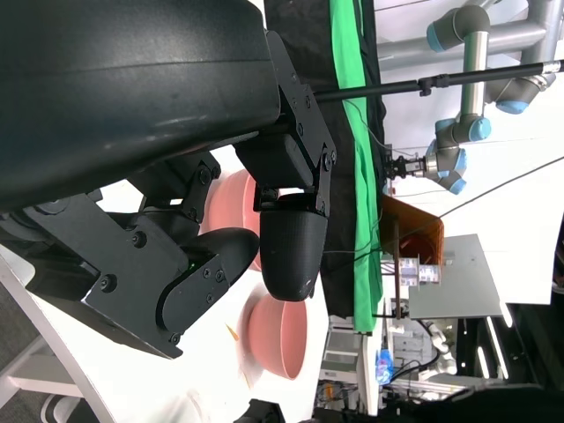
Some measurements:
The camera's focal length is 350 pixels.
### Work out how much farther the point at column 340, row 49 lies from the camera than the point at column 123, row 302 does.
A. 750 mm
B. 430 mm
A

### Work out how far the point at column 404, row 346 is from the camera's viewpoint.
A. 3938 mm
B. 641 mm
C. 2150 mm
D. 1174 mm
A

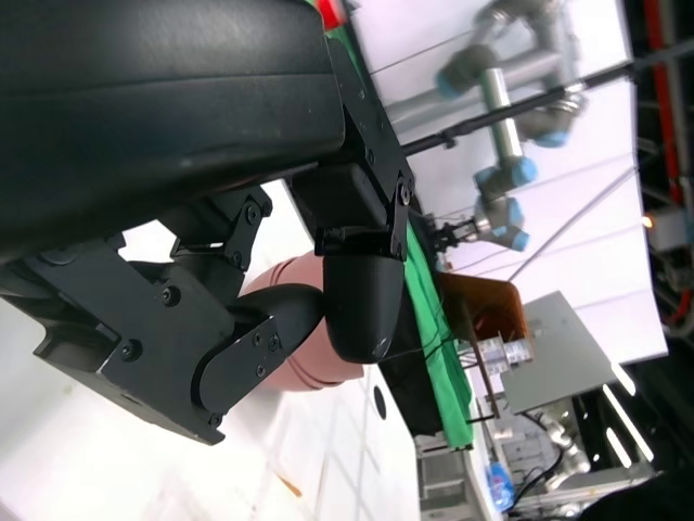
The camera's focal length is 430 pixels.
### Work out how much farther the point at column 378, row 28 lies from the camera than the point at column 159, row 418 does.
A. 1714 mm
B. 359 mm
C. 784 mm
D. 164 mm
A

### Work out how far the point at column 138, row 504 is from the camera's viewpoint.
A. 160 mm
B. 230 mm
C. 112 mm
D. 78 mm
B

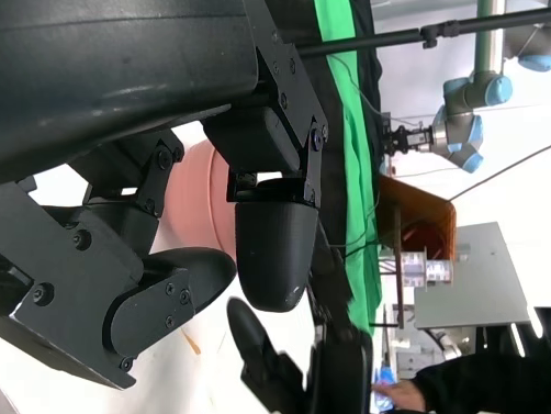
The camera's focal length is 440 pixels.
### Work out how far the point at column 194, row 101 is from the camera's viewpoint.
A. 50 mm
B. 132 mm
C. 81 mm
C

